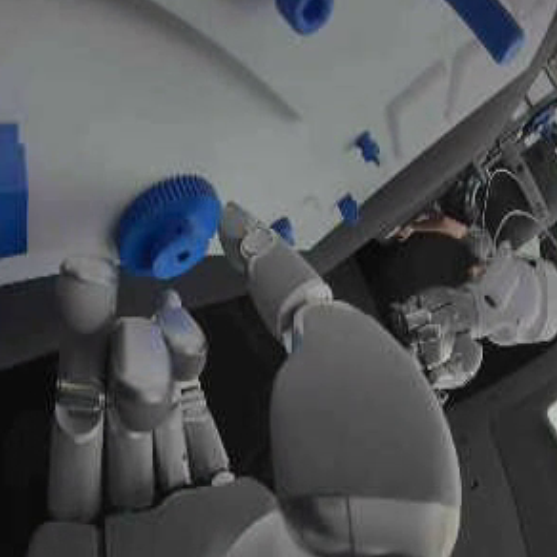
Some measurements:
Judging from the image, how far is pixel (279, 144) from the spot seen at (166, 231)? 7.6 centimetres
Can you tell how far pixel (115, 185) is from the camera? 9.6 centimetres
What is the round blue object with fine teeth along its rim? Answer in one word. Gear
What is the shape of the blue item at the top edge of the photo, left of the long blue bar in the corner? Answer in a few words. Cylinder with a hole
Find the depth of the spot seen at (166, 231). 11.8 centimetres
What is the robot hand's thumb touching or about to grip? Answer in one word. Gear
